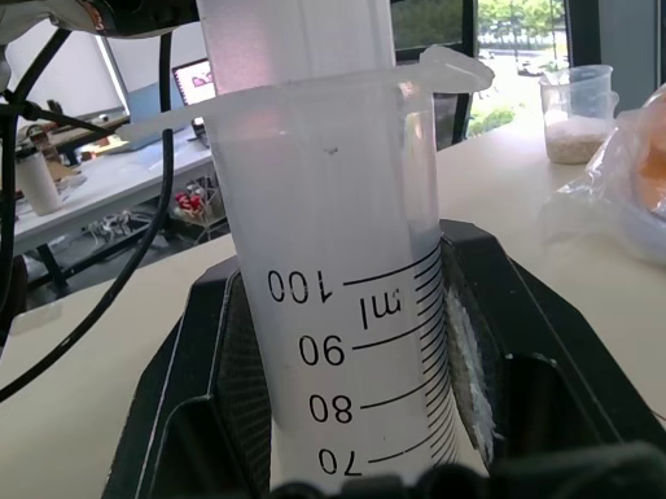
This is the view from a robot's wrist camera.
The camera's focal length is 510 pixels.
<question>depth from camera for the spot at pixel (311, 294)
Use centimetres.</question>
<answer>About 7.2 centimetres.</answer>
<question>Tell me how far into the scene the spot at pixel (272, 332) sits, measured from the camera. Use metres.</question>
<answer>About 0.077 metres from the camera.</answer>
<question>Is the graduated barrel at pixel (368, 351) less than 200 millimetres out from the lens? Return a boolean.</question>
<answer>true</answer>
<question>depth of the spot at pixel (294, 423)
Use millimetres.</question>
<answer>82 millimetres from the camera.</answer>
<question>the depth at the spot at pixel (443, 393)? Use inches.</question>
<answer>About 3.4 inches.</answer>
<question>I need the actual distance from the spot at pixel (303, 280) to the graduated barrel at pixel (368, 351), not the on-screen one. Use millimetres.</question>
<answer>About 14 millimetres apart.</answer>
